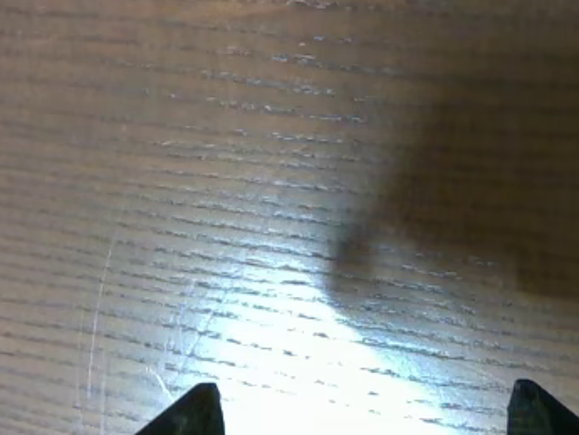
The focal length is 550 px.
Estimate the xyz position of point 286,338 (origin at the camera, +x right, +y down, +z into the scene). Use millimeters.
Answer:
(0, 29, 132)

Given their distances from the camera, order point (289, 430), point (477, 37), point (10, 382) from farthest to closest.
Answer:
point (10, 382) → point (289, 430) → point (477, 37)

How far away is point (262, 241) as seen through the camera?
131mm

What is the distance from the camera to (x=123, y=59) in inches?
5.32

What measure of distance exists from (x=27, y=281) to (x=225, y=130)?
2.69 inches

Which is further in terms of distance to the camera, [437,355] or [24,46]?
[24,46]

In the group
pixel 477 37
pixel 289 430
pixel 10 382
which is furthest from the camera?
pixel 10 382

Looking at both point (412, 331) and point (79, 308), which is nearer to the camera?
point (412, 331)

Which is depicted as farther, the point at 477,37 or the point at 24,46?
the point at 24,46

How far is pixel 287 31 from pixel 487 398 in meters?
0.094

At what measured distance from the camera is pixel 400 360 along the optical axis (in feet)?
0.407

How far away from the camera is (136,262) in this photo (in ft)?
0.464

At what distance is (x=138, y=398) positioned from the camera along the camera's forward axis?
0.481 ft

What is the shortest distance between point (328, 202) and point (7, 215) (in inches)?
3.35

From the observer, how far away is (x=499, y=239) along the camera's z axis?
11.4 centimetres

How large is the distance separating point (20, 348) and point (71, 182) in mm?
49

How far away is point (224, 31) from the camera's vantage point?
12.7cm

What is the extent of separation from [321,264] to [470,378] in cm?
4.3

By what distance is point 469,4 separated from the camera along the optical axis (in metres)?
0.110

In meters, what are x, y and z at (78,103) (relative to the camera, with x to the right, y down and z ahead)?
(-0.050, -0.028, 0.140)

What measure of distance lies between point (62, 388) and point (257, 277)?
6.4 cm

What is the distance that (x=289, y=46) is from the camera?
0.402 feet

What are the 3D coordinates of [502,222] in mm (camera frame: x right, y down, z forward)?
(46, 1, 114)
